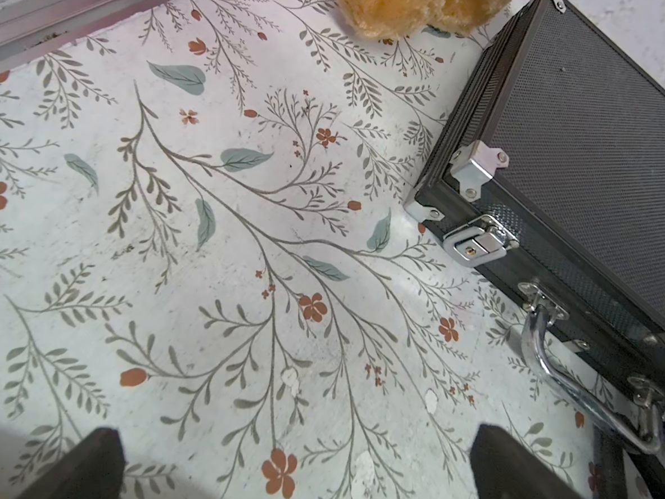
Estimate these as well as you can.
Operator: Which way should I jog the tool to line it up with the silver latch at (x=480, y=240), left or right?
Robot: Right.
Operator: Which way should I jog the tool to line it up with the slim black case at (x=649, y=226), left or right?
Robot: Right.
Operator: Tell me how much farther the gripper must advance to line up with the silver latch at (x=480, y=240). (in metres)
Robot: About 0.128 m.
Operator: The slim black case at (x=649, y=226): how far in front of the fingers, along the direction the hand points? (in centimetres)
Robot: About 14.1 cm.
